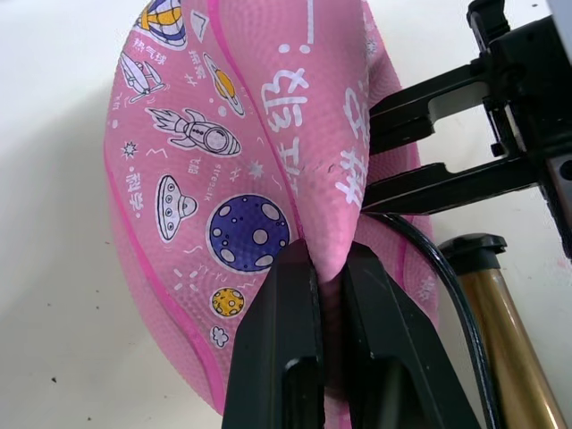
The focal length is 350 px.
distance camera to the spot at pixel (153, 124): 0.13m
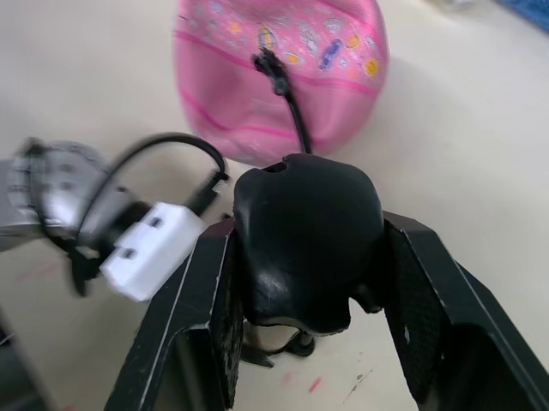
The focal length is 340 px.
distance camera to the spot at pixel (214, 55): 0.26m
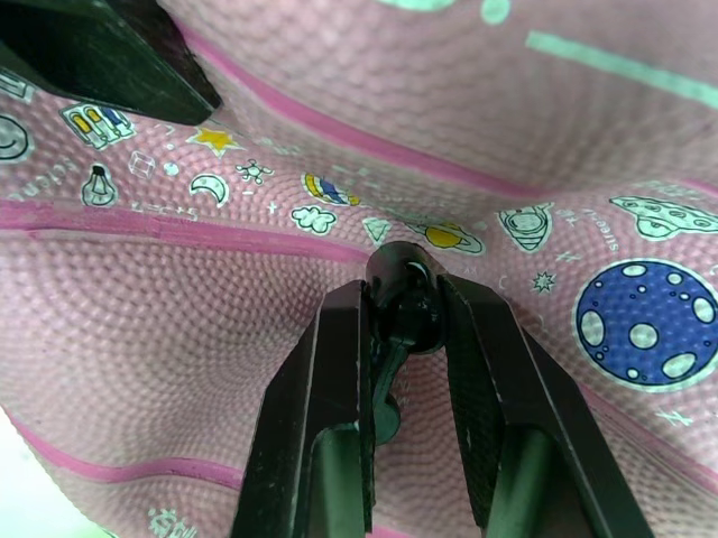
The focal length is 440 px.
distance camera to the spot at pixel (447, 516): 0.09m
